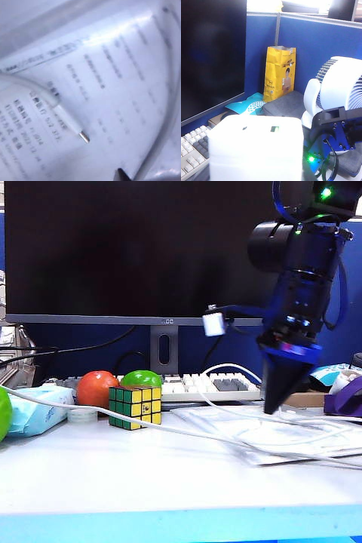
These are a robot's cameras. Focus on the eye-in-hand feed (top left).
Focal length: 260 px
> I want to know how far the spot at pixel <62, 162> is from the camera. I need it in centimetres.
~14.5 centimetres
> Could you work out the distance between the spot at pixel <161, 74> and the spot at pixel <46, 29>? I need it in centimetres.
~6.8 centimetres
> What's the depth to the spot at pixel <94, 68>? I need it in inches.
~5.5 inches
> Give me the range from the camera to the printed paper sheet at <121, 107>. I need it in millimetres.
~146 millimetres
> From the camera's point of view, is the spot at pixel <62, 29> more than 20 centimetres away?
no
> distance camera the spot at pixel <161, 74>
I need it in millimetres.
~148 millimetres
